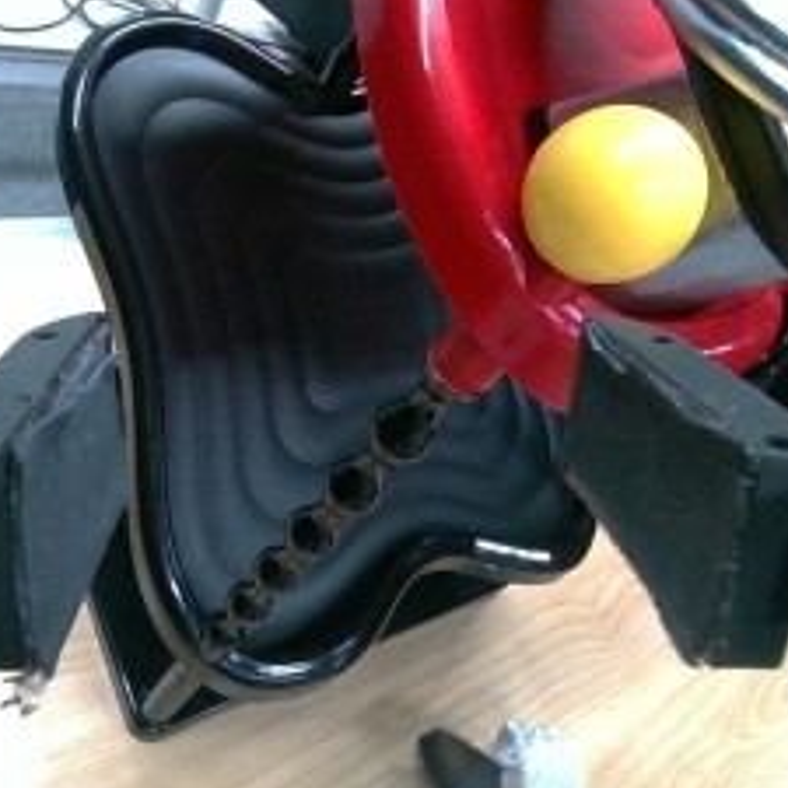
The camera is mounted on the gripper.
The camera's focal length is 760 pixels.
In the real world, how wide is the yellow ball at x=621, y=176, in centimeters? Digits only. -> 3.0
